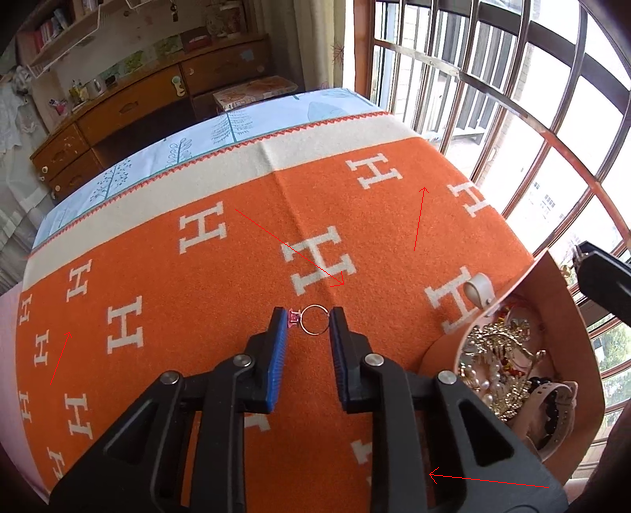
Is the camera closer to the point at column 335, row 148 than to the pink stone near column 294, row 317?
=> No.
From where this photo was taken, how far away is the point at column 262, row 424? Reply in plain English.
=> The point at column 262, row 424 has a depth from the camera of 0.116 meters.
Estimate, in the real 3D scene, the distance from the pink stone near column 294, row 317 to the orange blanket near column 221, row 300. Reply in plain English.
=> The distance separating the pink stone near column 294, row 317 and the orange blanket near column 221, row 300 is roughly 0.054 meters.
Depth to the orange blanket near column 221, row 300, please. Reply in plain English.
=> From where the picture was taken, the orange blanket near column 221, row 300 is about 0.163 meters away.
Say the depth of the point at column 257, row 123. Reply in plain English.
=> The camera is separated from the point at column 257, row 123 by 0.302 meters.
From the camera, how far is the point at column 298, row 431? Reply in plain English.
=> The point at column 298, row 431 appears at a camera distance of 0.114 meters.
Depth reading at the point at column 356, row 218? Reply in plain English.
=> Along the camera's viewing axis, the point at column 356, row 218 is 0.195 meters out.
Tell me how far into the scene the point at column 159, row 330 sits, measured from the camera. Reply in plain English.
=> In this image, the depth of the point at column 159, row 330 is roughly 0.150 meters.
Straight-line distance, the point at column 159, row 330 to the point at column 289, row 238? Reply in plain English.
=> A string stretched from the point at column 159, row 330 to the point at column 289, row 238 would measure 0.126 meters.
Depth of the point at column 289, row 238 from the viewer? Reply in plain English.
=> The point at column 289, row 238 has a depth from the camera of 0.188 meters.
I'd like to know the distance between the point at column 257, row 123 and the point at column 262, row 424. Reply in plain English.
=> Straight-line distance, the point at column 257, row 123 to the point at column 262, row 424: 0.339 meters.
